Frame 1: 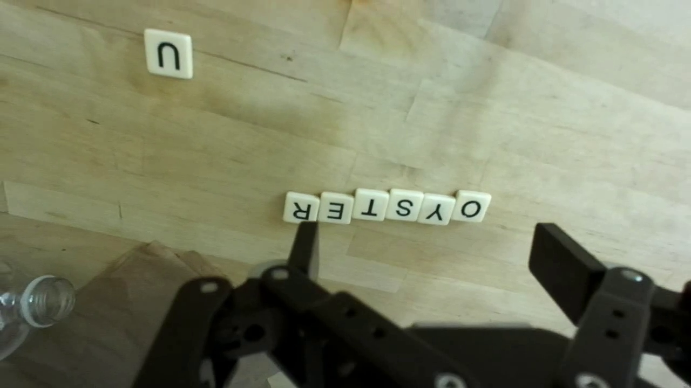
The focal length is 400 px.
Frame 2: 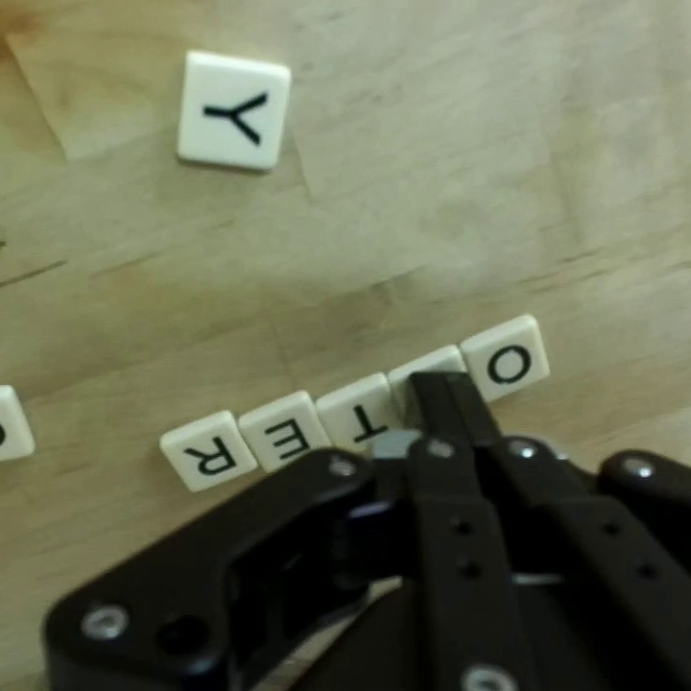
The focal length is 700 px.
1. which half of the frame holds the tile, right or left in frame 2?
left
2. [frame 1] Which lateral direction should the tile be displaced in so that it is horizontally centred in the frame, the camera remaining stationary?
right
